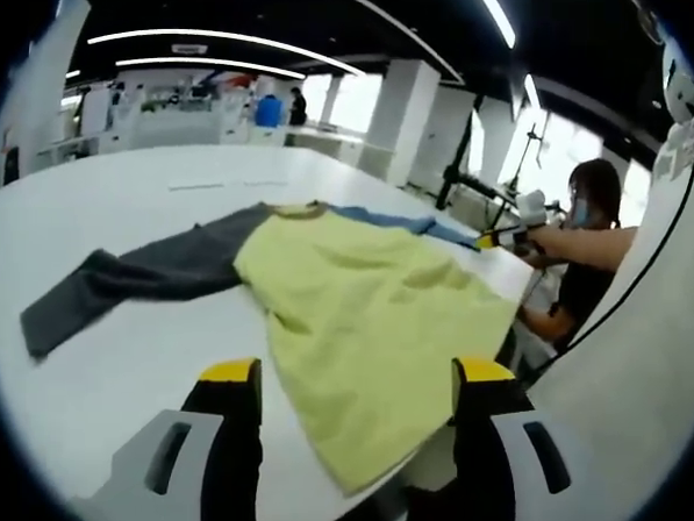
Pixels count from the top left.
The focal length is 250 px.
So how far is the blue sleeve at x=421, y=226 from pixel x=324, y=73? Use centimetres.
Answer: about 666.7 cm
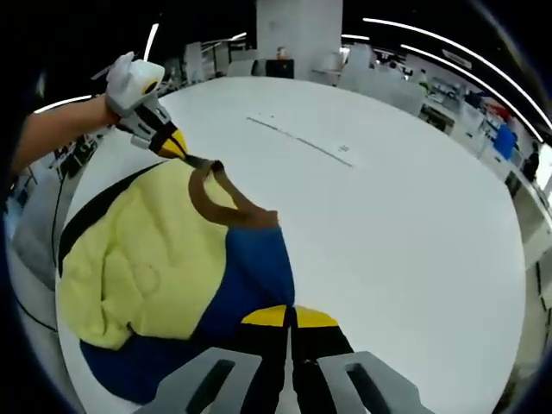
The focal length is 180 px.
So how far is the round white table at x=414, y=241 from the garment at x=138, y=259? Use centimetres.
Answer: about 27.4 cm
